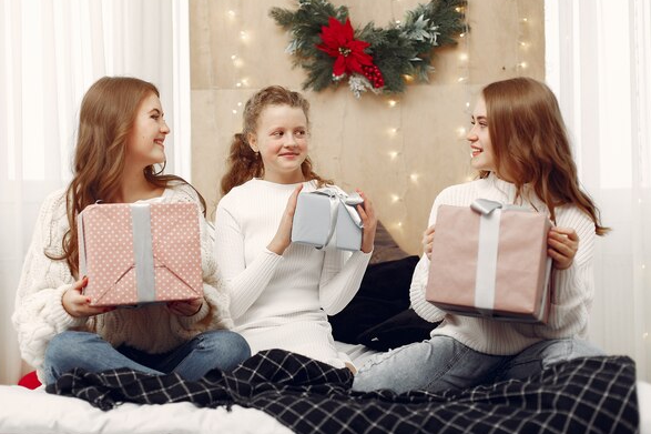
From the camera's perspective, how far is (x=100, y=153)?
2094mm

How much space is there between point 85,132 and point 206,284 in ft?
1.83

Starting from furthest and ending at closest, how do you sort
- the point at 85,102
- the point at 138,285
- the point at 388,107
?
1. the point at 388,107
2. the point at 85,102
3. the point at 138,285

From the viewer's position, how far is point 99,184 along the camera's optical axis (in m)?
2.10

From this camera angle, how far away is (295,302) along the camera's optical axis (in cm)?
226

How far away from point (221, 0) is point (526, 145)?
180 centimetres

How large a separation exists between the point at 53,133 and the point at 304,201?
4.87 feet

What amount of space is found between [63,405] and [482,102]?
1.30m

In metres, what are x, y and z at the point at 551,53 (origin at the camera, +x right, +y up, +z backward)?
(0.98, 0.71, -3.36)

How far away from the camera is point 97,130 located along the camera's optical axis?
2123mm

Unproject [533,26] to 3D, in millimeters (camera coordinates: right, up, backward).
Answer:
(891, 816, -3309)

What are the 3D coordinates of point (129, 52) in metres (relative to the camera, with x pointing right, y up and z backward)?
(-0.81, 0.68, -3.20)

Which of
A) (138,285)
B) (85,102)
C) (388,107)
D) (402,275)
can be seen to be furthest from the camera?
(388,107)

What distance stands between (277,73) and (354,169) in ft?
1.72

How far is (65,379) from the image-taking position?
1.59 m

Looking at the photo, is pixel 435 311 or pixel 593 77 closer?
pixel 435 311

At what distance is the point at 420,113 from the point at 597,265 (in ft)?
3.19

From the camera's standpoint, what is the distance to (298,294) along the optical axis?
2275 mm

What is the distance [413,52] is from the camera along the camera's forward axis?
3.23 m

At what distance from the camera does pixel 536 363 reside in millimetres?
1822

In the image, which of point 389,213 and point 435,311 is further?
point 389,213

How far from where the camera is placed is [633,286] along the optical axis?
317 cm

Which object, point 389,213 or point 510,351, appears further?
point 389,213
